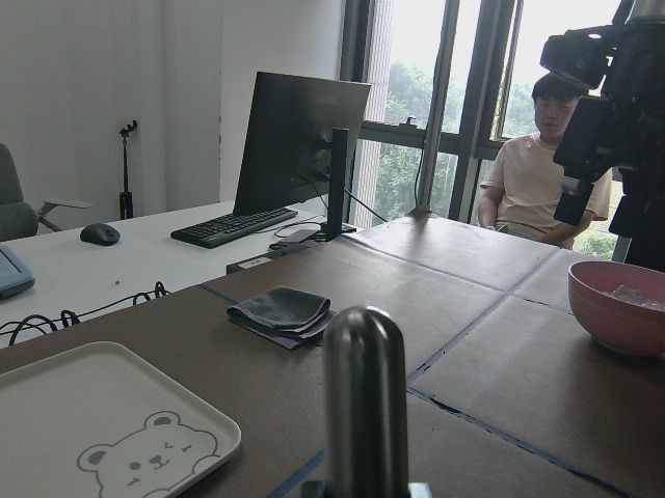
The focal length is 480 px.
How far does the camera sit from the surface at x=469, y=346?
70.0cm
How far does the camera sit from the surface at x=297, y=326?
68.2cm
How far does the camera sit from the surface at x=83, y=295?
98.0cm
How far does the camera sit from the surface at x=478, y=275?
98.0cm
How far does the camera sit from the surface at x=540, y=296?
90.2cm
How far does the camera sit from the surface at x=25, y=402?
50.1cm
